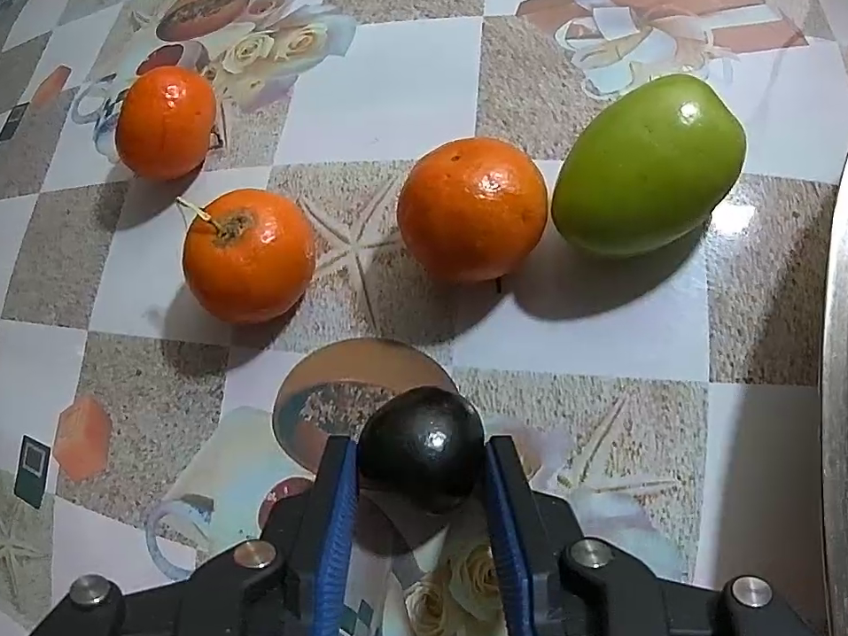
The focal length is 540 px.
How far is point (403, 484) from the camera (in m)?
0.115
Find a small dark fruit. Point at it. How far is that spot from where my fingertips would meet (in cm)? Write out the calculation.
Where the fingertips would meet: pixel (418, 463), depth ~ 12.9 cm
Small dark fruit: pixel (424, 445), depth ~ 11.5 cm
Forward = object depth - fingertip depth = 11.5 - 12.9 = -1.4 cm
Right of the fingertips ~ 0.1 cm
Down from the fingertips ~ -0.8 cm
Distance = sqrt(forward**2 + right**2 + down**2) = sqrt((-1.4)**2 + 0.1**2 + (-0.8)**2) = 1.6 cm
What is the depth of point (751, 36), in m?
0.145
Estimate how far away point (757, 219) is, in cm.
13.1
